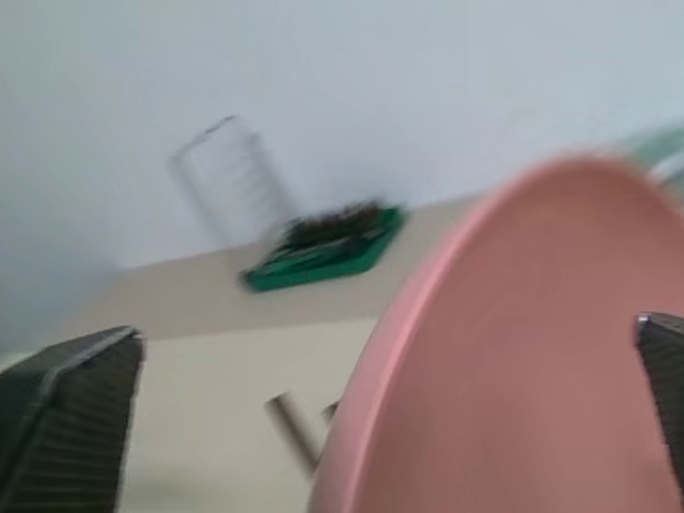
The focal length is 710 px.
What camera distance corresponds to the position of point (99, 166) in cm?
88.1

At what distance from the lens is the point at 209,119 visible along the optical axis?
785 mm

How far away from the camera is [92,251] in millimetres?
966

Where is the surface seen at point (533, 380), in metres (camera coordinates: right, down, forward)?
(0.034, 0.022, 0.125)

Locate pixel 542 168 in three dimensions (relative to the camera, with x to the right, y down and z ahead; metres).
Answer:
(0.035, -0.015, 0.125)

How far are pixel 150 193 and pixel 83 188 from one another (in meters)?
0.106

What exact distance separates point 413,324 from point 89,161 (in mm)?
857

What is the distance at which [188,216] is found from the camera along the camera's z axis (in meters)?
0.863

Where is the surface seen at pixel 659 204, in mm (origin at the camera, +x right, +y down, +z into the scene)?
(66, -11, 149)

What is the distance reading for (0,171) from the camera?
96.1 cm

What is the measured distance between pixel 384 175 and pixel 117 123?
0.333 metres

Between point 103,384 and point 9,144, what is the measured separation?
3.110ft

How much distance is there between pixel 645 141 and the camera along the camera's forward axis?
23.02 inches

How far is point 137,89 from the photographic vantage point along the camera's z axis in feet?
2.634

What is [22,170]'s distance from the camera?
0.941 metres

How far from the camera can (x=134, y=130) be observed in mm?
833
